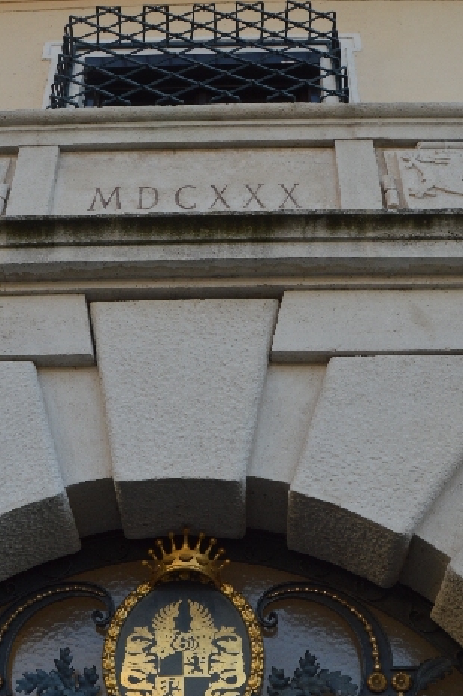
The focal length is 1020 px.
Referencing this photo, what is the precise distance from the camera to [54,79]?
501cm

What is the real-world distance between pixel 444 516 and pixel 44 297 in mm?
1693

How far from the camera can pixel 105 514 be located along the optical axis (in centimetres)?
368

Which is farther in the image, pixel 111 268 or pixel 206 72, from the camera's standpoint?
pixel 206 72

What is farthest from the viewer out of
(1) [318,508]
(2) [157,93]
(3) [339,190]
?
(2) [157,93]

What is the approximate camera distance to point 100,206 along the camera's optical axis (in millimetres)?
4207

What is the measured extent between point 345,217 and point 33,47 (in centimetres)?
233

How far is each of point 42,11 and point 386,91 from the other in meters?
1.93

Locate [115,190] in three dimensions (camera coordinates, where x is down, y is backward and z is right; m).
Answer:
(-0.65, -4.27, -0.48)

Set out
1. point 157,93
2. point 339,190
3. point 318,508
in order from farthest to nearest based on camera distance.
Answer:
point 157,93, point 339,190, point 318,508

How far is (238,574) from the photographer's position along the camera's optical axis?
375 centimetres

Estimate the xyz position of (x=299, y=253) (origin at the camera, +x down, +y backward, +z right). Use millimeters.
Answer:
(-354, -3863, 254)

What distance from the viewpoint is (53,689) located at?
3438mm

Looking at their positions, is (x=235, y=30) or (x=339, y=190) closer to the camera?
(x=339, y=190)

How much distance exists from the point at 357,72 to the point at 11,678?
331cm

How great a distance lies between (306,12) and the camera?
216 inches

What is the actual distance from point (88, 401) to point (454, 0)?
3248 mm

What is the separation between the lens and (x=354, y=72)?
5130 mm

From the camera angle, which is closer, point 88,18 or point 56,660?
point 56,660

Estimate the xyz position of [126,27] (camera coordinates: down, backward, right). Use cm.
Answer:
(-168, -547, -56)

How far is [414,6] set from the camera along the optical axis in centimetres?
554

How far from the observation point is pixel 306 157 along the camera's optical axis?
4.36 meters

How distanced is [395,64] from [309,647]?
3013 millimetres
